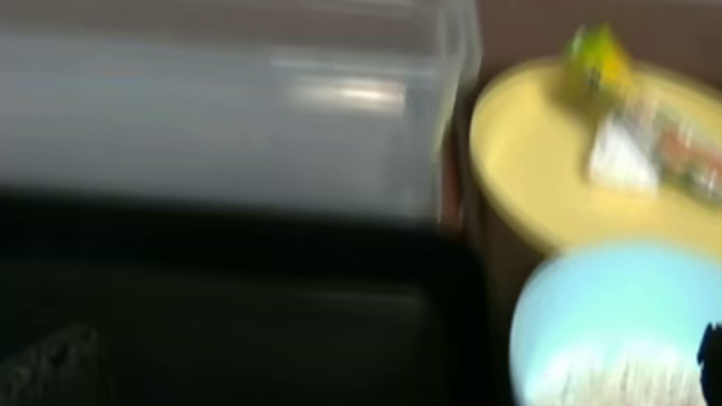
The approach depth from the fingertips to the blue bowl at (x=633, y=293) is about 13.7 cm.
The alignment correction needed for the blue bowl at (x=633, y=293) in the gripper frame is 9.5 cm right and 10.5 cm down.
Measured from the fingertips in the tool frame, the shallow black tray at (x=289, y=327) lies 4.7 cm left, 12.1 cm down and 13.5 cm forward.
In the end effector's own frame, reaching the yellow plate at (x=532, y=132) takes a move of 7.7 cm right, 10.1 cm down and 27.6 cm forward.
